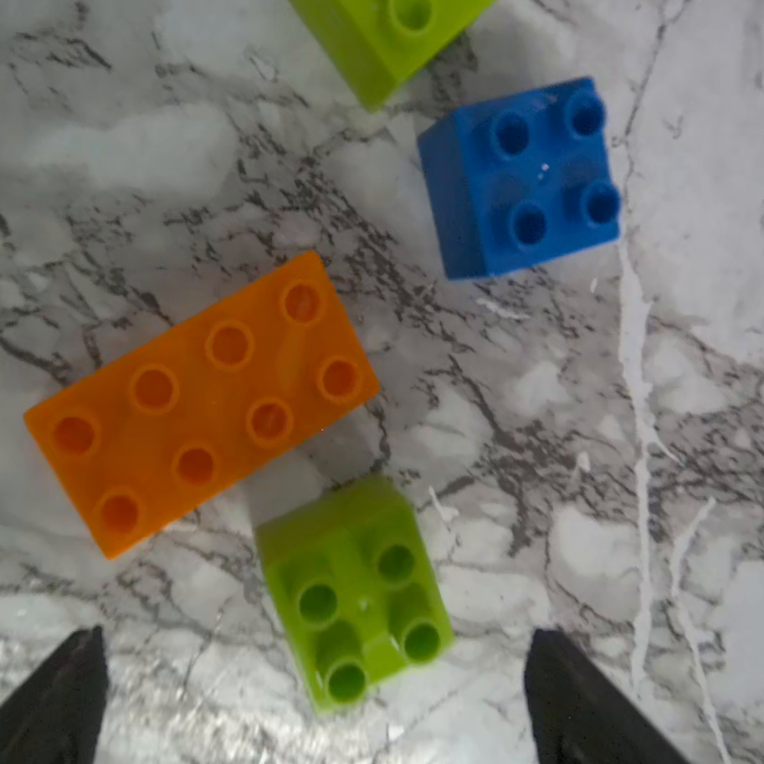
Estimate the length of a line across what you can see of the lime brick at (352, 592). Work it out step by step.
Physical size ≈ 3.1 cm
Endpoints: (280, 621), (430, 563)
Apparent size = √((430 - 280)² + (621 - 563)²) = 161 px
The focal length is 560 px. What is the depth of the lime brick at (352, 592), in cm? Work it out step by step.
Depth = focal length × physical size / apparent size = 560 × 3.1 / 161 = 10.8 cm
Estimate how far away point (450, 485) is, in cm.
13.1
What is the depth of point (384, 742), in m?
0.13
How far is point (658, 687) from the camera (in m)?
0.15
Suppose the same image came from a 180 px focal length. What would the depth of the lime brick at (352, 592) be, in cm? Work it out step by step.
Depth = focal length × physical size / apparent size = 180 × 3.1 / 161 = 3.5 cm
